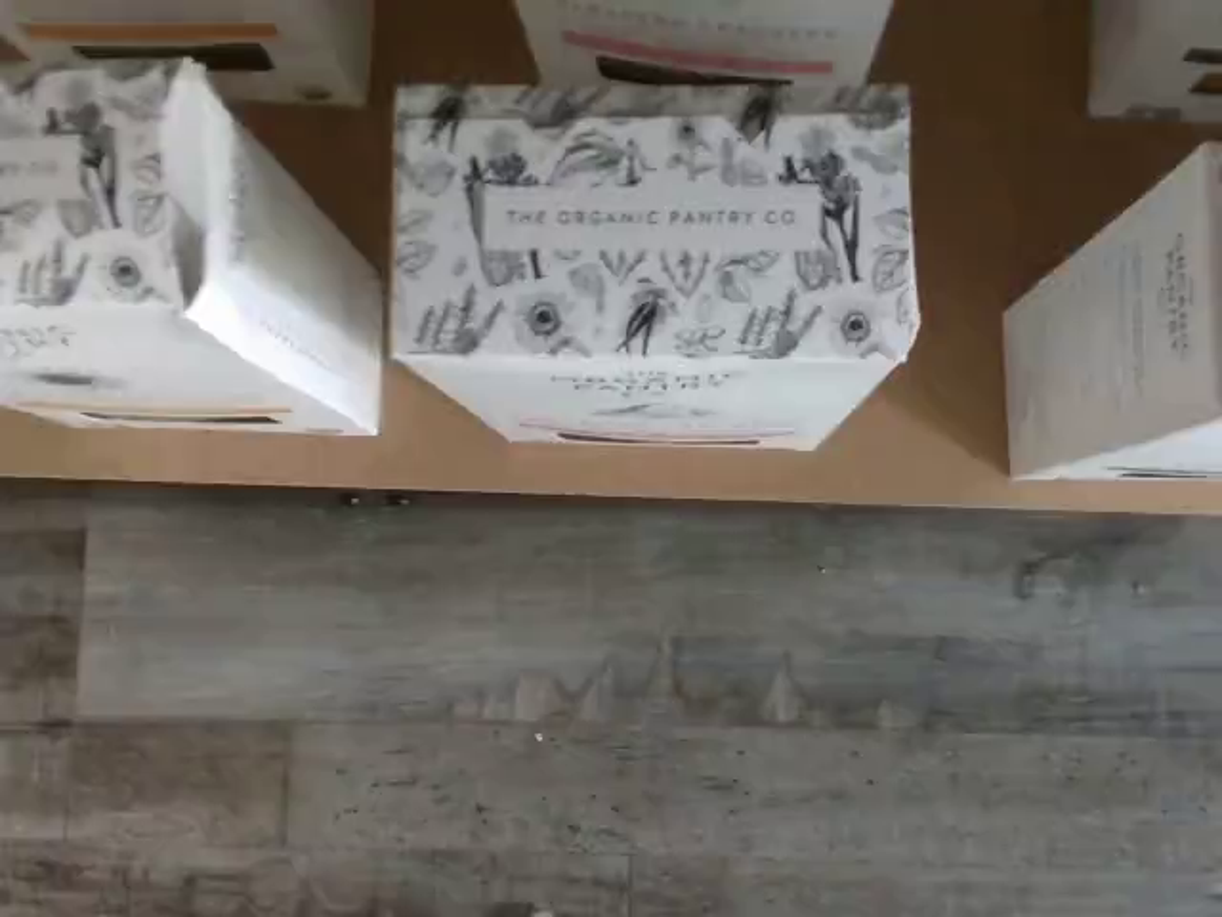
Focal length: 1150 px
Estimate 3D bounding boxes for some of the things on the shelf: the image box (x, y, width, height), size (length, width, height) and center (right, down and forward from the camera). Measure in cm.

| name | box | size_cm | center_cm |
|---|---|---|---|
| white cardboard box | [393, 86, 525, 363] | [11.8, 6.7, 19.0] | [1.5, -4.2, 35.4] |

